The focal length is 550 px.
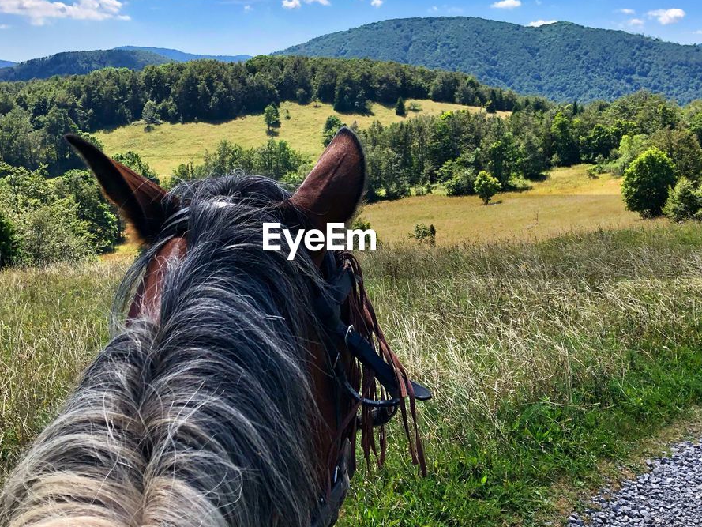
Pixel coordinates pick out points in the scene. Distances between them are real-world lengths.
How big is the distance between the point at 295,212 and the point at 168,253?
0.97 feet

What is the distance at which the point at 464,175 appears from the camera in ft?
215

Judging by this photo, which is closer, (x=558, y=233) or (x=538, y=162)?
(x=558, y=233)

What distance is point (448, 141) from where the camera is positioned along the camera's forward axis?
78.1m

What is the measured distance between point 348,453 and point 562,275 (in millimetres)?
7767

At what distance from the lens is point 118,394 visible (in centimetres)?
101

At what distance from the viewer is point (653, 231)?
1441 cm

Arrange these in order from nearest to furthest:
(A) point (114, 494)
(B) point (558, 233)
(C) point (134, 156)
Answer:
(A) point (114, 494) → (B) point (558, 233) → (C) point (134, 156)

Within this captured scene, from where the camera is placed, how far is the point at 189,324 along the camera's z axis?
1068 millimetres

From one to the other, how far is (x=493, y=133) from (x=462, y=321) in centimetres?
7583

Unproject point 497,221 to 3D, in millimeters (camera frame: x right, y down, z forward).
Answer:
(12424, -3547, 45492)

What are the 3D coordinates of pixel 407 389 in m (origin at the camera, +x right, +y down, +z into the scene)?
(0.17, 0.37, 1.65)

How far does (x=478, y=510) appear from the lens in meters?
3.73

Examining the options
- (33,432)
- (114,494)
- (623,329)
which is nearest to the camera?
(114,494)

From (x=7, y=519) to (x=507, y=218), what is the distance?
47623 millimetres

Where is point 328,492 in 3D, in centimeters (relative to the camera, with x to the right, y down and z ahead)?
(-5, 59, 147)

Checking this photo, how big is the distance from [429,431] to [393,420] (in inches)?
13.1

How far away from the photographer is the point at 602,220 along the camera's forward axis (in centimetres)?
3700

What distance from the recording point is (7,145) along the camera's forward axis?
256ft

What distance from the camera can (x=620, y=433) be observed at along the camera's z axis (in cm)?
463

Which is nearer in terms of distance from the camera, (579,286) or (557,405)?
(557,405)

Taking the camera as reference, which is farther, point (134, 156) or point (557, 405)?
point (134, 156)

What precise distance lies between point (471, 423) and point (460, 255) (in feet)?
21.9
